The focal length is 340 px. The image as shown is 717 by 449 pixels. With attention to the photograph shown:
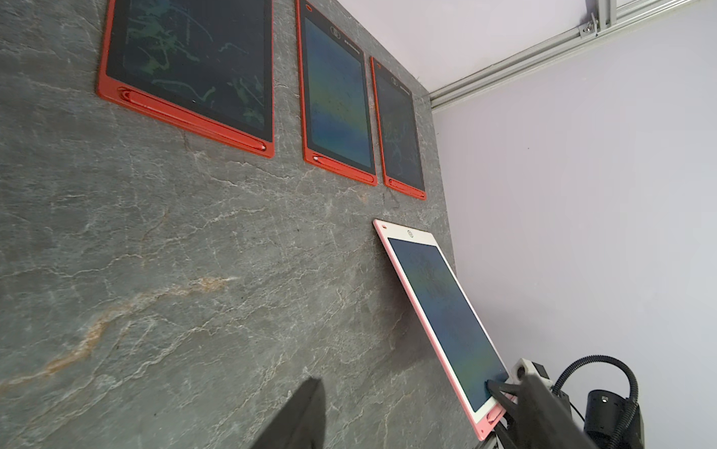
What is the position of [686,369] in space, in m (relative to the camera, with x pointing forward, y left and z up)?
(0.518, -0.565, -0.236)

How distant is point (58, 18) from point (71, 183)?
4.15 inches

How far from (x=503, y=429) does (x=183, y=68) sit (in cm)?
49.4

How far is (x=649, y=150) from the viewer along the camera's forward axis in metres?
0.57

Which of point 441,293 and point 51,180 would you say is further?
point 441,293

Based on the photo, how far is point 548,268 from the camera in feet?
2.17

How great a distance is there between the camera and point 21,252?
0.22m

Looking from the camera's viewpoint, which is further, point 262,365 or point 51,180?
point 262,365

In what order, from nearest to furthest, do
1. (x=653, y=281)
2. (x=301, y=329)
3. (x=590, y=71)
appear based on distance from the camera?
1. (x=301, y=329)
2. (x=653, y=281)
3. (x=590, y=71)

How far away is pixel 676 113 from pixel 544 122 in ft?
0.77

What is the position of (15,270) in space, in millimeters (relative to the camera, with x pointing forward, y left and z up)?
(219, 183, -22)

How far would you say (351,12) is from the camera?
1.896 ft

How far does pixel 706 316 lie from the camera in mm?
506

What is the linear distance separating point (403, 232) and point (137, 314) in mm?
357

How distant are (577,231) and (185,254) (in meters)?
0.67

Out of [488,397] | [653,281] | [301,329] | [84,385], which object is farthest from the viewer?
[653,281]

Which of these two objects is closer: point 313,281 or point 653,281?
point 313,281

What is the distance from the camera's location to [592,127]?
63.1 cm

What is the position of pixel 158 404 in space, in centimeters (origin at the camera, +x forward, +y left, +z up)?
(25.8, 12.9, -11.1)

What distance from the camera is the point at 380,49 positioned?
629mm

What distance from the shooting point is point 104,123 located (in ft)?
0.86

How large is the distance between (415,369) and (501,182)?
0.44 meters

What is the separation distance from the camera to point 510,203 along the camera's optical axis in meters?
0.72
